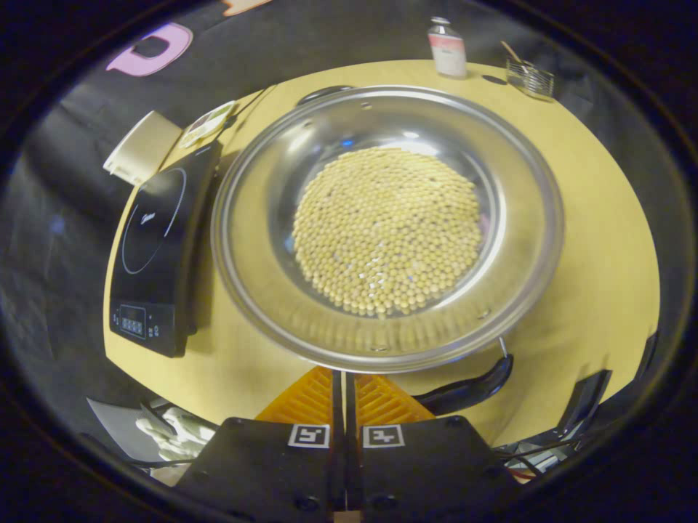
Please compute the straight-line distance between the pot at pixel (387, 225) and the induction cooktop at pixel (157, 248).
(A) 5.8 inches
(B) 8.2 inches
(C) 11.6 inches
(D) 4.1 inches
(C)
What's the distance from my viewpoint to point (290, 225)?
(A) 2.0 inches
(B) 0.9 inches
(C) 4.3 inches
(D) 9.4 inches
(D)
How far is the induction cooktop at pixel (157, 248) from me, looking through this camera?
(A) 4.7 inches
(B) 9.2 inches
(B)
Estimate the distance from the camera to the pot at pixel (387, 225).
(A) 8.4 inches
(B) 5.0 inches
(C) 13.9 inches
(A)
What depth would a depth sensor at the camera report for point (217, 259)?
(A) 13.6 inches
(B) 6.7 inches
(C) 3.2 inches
(B)
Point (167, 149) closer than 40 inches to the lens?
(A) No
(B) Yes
(B)
